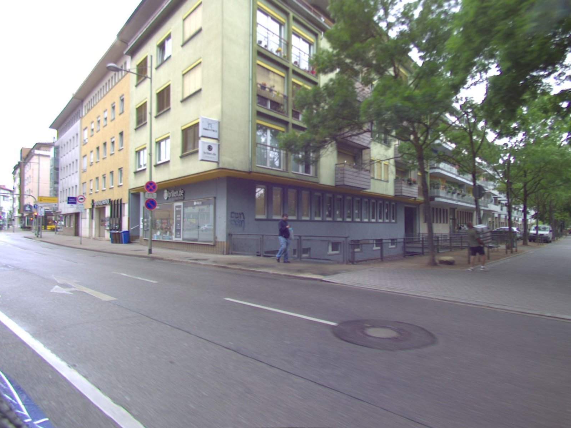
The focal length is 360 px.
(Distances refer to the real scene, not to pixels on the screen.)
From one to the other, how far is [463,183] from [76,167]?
1853 inches

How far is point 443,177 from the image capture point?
3859 centimetres

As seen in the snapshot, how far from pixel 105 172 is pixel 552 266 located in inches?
1310

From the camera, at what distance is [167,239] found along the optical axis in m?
22.3

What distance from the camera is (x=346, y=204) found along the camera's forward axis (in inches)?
998

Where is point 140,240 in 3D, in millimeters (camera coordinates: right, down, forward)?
(-10296, 1840, 25616)

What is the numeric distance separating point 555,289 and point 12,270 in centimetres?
1603

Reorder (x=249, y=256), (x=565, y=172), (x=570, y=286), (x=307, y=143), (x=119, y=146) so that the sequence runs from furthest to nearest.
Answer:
(x=119, y=146) → (x=565, y=172) → (x=249, y=256) → (x=307, y=143) → (x=570, y=286)

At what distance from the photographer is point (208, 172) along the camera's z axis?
16.3 m

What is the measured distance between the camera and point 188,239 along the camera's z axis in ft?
64.9

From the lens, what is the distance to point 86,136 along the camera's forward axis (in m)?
39.4

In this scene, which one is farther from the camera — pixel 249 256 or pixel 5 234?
pixel 5 234

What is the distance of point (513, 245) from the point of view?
23.0 m

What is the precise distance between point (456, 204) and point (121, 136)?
35.6 metres

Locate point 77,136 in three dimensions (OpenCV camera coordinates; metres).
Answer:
(-24.06, -8.70, 41.86)

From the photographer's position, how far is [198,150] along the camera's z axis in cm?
1498

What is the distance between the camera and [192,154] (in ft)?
57.1

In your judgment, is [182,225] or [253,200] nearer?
[253,200]

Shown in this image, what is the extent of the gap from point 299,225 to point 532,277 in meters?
12.5

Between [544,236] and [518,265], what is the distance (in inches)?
1049

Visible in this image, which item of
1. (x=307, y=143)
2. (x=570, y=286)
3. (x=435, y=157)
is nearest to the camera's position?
(x=570, y=286)

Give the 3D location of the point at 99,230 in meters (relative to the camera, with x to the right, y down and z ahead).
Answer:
(-18.63, 1.64, 36.20)

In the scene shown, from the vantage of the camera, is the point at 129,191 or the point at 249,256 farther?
the point at 129,191
